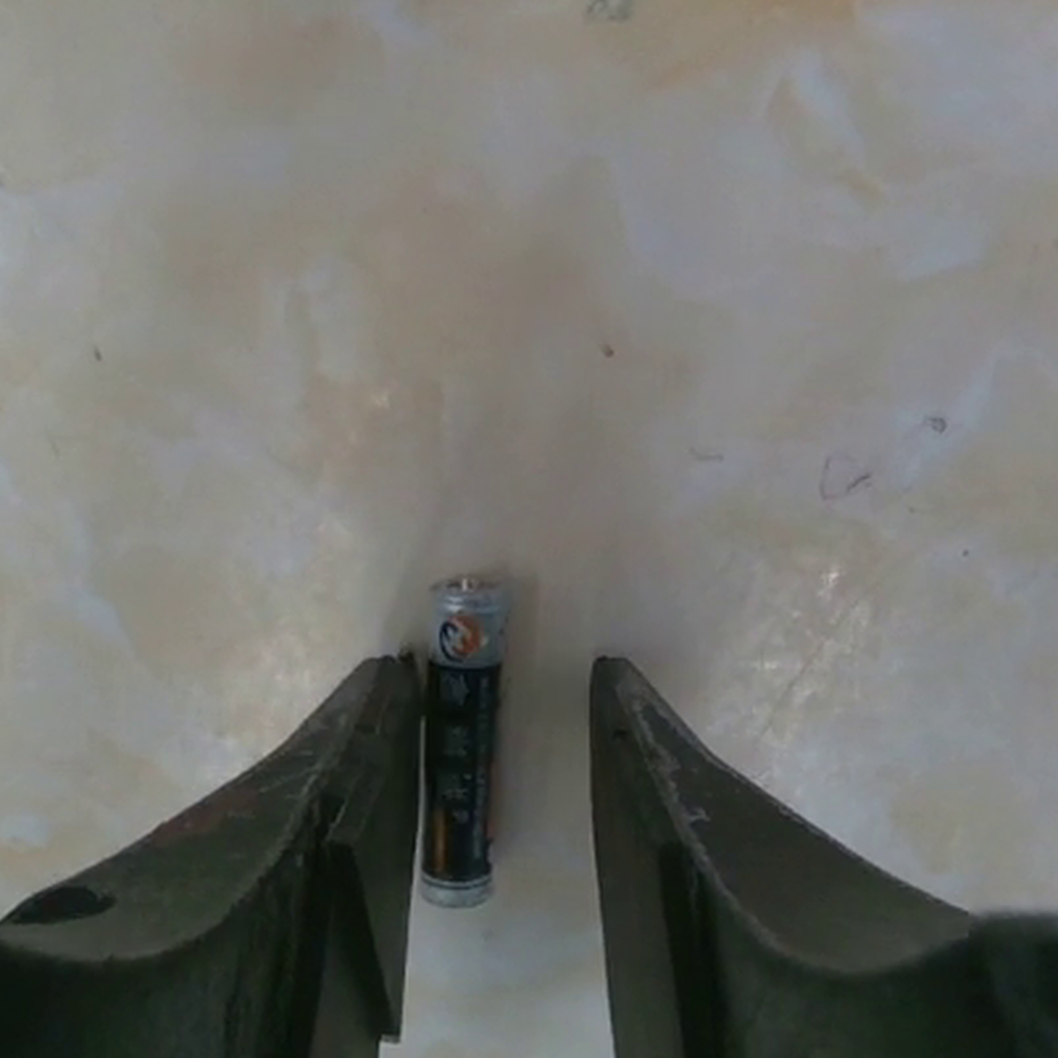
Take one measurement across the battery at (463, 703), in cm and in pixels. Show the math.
Real span ≈ 4.5 cm
Edge pixels: (450, 906), (472, 578)
Span in pixels = √((472 - 450)² + (906 - 578)²) = 329 px
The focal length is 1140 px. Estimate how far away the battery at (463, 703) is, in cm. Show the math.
Depth = focal length · real span / span in pixels = 1140 · 4.5 / 329 = 15.6 cm
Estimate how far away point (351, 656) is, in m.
0.152
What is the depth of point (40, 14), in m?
0.139
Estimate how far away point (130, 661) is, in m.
0.152
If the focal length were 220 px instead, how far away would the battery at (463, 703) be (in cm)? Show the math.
Depth = focal length · real span / span in pixels = 220 · 4.5 / 329 = 3.0 cm
